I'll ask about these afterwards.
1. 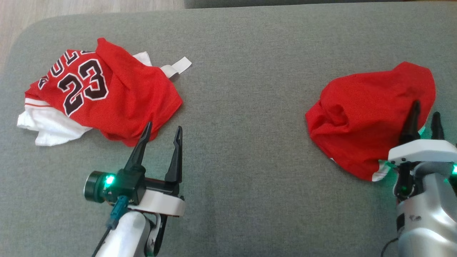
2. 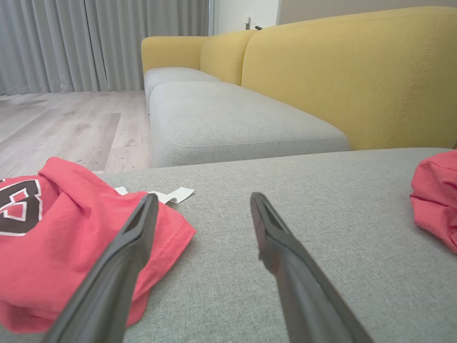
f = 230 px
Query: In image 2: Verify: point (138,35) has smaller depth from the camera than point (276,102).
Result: No.
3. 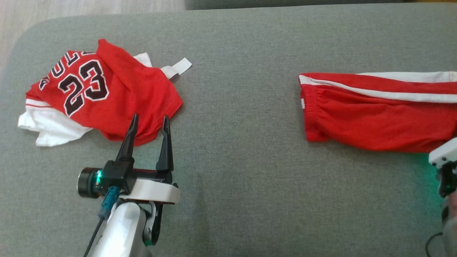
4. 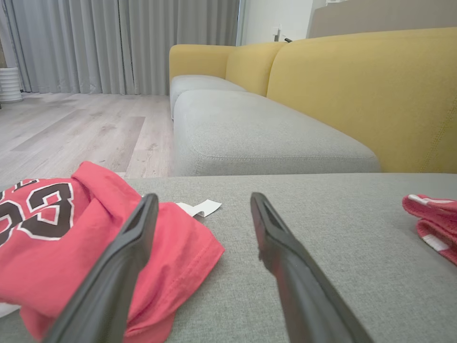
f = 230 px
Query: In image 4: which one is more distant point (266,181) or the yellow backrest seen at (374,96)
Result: The yellow backrest seen at (374,96).
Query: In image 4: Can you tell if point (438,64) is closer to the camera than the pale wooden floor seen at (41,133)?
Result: Yes.
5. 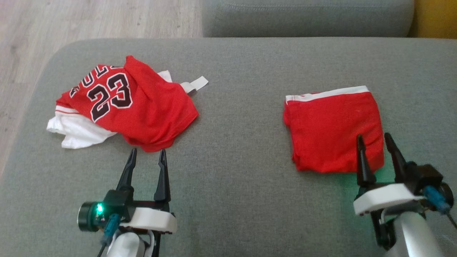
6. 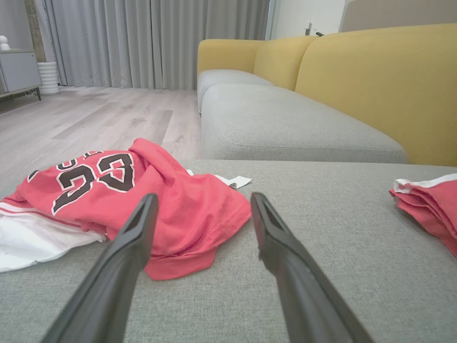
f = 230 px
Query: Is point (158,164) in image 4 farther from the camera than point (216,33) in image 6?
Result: No.
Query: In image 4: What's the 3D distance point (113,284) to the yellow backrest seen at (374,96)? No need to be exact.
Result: Approximately 0.93 m.
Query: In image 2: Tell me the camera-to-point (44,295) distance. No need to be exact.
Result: Approximately 0.12 m.
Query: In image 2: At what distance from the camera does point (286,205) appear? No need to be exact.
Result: Approximately 0.28 m.
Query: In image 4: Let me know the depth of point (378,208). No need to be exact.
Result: Approximately 0.32 m.
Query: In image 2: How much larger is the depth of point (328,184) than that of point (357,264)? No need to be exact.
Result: Approximately 0.12 m.
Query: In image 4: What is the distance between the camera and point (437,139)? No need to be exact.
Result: Approximately 0.64 m.
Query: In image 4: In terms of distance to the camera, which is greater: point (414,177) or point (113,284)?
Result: Point (414,177).
